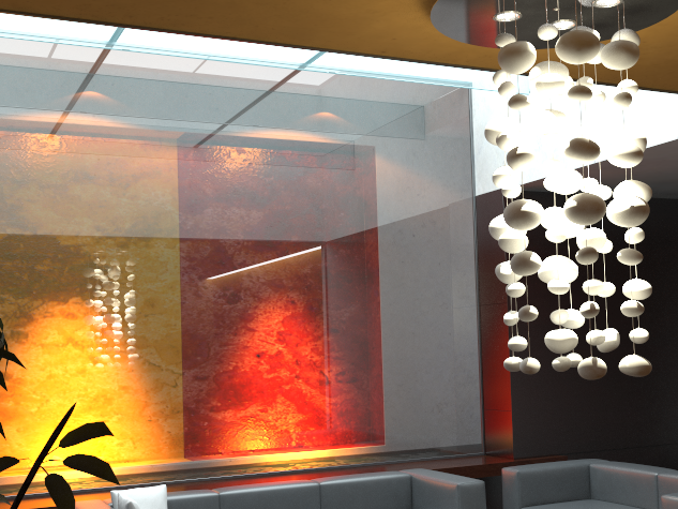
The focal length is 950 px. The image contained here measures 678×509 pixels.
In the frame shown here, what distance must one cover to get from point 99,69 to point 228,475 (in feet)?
11.1

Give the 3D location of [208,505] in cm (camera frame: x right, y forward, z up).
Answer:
(-90, 647, -172)

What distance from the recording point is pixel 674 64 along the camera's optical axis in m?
4.82

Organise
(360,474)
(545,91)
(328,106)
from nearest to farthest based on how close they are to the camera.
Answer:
1. (545,91)
2. (360,474)
3. (328,106)

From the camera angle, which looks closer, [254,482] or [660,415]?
[254,482]

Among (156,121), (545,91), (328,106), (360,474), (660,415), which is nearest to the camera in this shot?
(545,91)

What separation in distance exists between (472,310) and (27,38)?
449 cm

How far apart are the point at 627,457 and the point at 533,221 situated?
602cm

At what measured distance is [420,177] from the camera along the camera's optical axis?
8.71 m

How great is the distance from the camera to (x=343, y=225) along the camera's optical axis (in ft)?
27.3

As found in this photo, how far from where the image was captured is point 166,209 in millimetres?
7697

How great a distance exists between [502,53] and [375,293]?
4973mm

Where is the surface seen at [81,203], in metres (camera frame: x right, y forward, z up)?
(-1.98, 7.43, 0.39)

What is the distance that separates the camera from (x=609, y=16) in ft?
12.8

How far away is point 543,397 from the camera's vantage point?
844 cm

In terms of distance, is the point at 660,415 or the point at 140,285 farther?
the point at 660,415

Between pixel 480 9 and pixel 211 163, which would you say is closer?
pixel 480 9

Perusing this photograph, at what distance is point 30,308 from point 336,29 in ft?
13.2

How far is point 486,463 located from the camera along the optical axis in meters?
8.06

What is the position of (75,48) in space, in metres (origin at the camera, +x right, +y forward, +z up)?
(-2.04, 7.54, 1.59)

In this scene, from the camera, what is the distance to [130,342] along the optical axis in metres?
7.46

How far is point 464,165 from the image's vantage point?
8.92 meters

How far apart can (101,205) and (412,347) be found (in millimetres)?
2966
